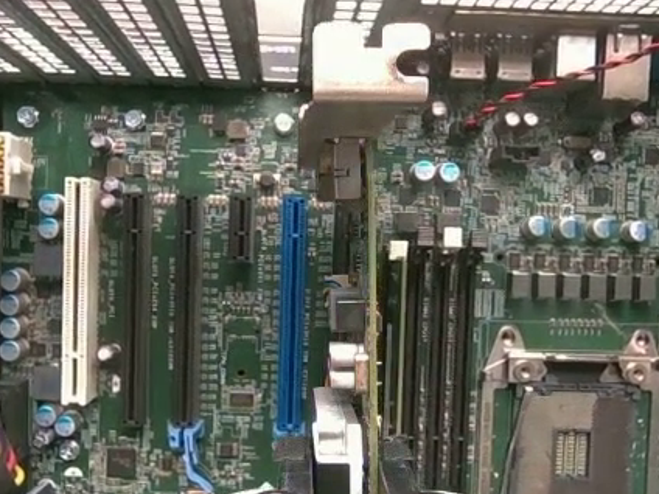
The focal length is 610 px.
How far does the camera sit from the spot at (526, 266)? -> About 25.0 centimetres.
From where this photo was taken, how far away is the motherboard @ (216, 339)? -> About 24.1 centimetres.
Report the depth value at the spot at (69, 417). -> About 22.9 centimetres.
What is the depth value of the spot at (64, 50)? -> About 19.8 centimetres.
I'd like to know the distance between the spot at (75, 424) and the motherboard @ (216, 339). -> About 6.4 centimetres.
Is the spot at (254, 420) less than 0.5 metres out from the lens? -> Yes.
